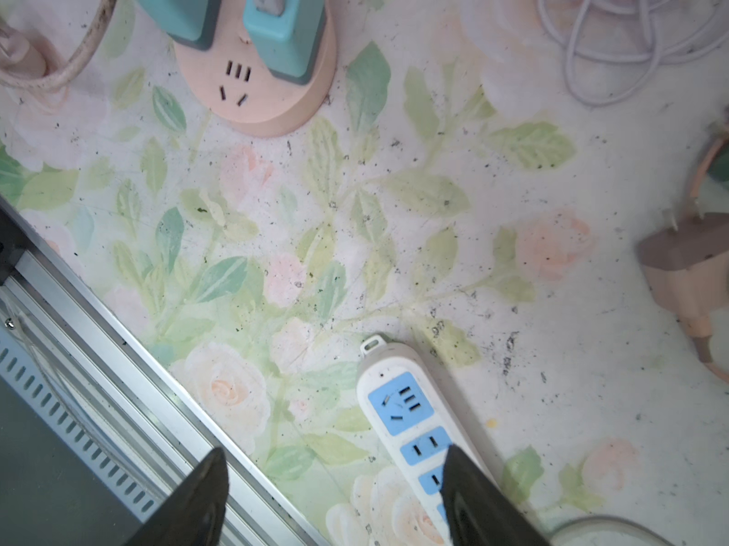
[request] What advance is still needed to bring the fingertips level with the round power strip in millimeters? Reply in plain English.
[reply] Roughly 155 mm.
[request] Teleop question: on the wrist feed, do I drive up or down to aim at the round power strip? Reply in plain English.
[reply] Go up to aim at the round power strip.
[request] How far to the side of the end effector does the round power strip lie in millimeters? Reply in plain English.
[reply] 45 mm left or so.
